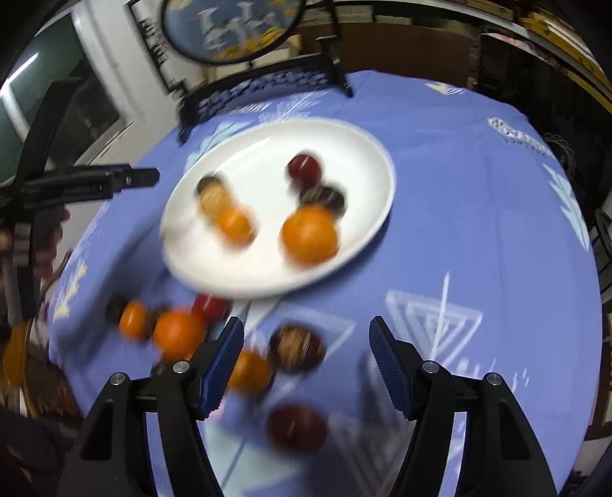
* **the bench near (x=477, y=229) z-depth:** 0.188 m
* **closer one (the spot at pixel (x=143, y=122), the spot at pixel (x=347, y=138)):** the spot at pixel (x=347, y=138)
* **front-most of the spot at pixel (x=177, y=234), the spot at pixel (x=216, y=420):** the spot at pixel (x=216, y=420)
* **the spot at pixel (x=433, y=83) depth estimate:** 0.396 m
* **3D distance between the bench near (x=477, y=229) and the spot at pixel (x=143, y=122):** 1.523 m
* **farther of the spot at pixel (x=153, y=355) and the spot at pixel (x=396, y=127):** the spot at pixel (x=396, y=127)
